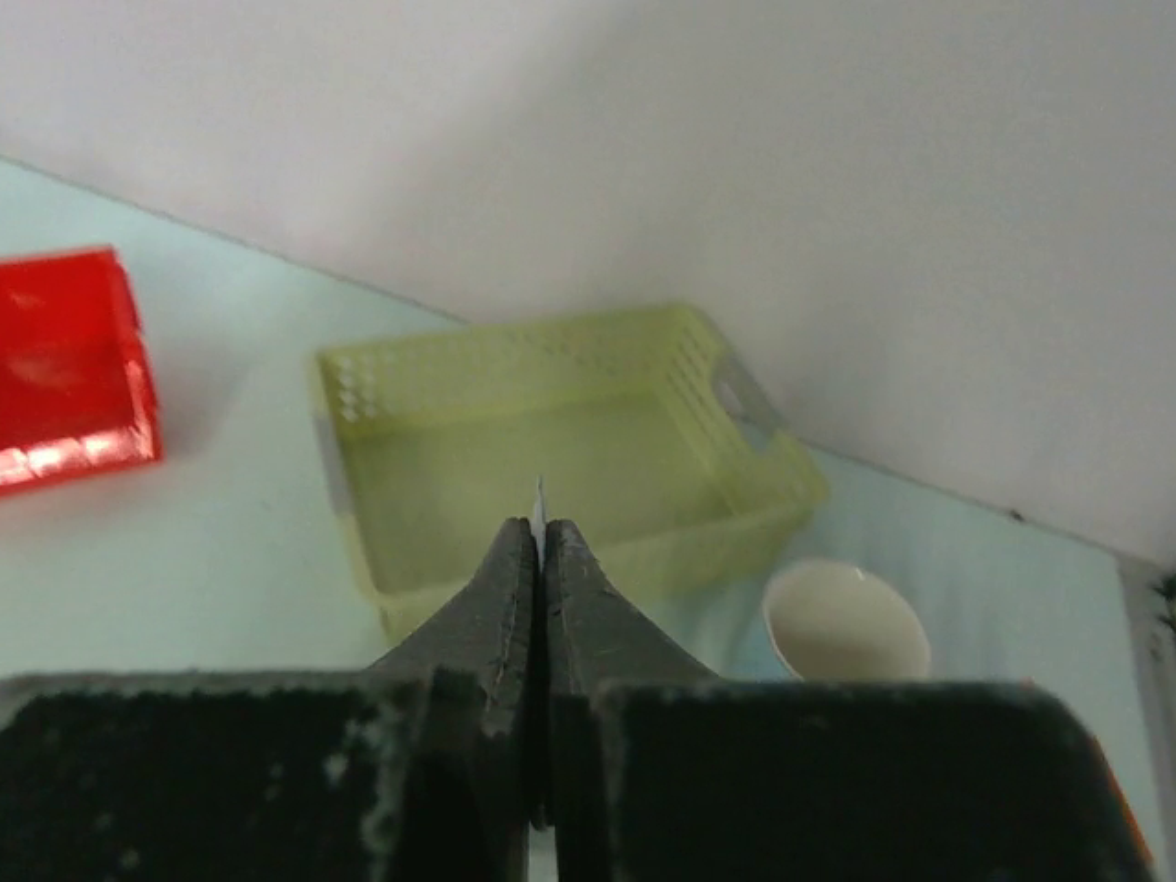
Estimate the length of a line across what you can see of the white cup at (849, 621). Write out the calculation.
Physical size ≈ 7.6 cm
Edges: (763, 621), (919, 621)
Apparent size = 919 − 763 = 156 px
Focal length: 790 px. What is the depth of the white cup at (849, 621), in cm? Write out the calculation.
Depth = focal length × physical size ÷ apparent size = 790 × 7.6 ÷ 156 = 38.5 cm
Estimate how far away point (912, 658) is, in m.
0.382
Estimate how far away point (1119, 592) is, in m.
0.572
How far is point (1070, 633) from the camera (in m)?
0.540
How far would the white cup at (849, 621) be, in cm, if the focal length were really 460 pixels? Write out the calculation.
Depth = focal length × physical size ÷ apparent size = 460 × 7.6 ÷ 156 = 22.4 cm
